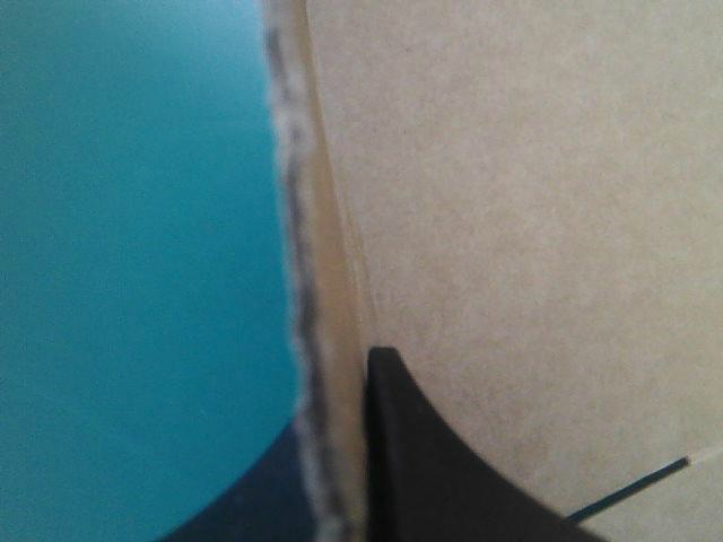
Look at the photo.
1. Which has more distance from the camera: the spot at pixel (607, 164) or the spot at pixel (289, 501)?
the spot at pixel (607, 164)
2. Along the viewing direction, how far away is the spot at pixel (460, 221)?
26cm
3. What's the distance from my viewpoint to the spot at pixel (381, 235)?
27cm
4. Answer this for the image: the spot at pixel (112, 374) closer to the camera than the spot at pixel (223, 522)?
no
5. Compute the depth of the spot at pixel (499, 391) in camera coordinates.
26cm
6. Tell me the distance between the spot at pixel (460, 221) and the spot at pixel (289, 501).
20cm
